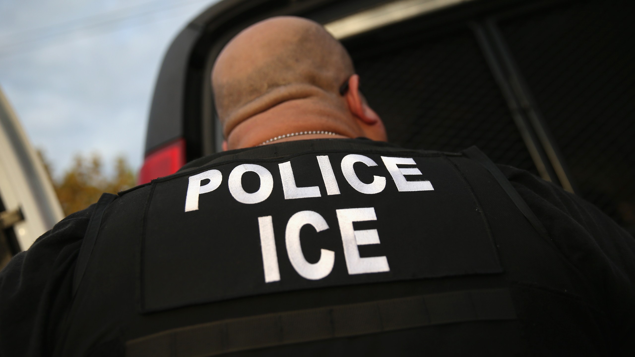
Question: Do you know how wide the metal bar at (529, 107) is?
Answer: 2.6 cm

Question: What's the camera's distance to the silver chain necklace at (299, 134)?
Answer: 68.0 cm

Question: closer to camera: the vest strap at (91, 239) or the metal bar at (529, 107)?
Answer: the vest strap

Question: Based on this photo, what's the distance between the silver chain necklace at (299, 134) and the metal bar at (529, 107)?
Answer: 48.6 cm

